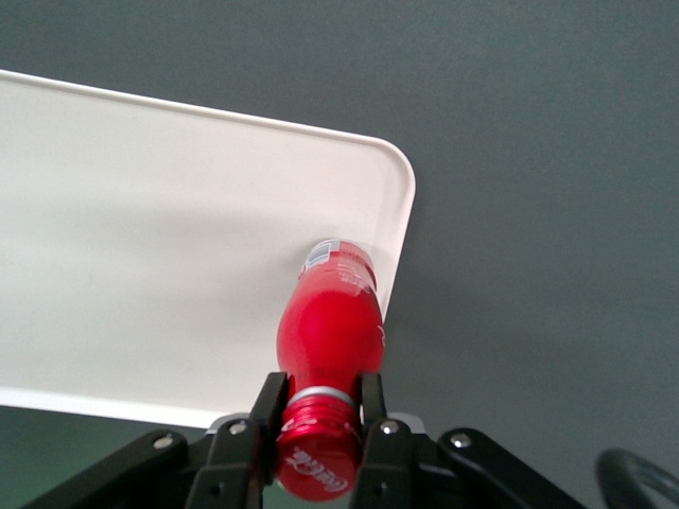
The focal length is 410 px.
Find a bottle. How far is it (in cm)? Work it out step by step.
Location: (331, 333)
Edges: (283, 370), (377, 371)
Size in the image = √((377 - 283)² + (371 - 370)²) = 94 px
Actual size ≈ 3.6 cm
Depth = focal length × actual size / size in the image = 410 × 3.6 / 94 = 15.7 cm
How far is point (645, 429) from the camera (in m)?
0.38
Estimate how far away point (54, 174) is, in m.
0.27
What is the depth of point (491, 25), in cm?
25.3
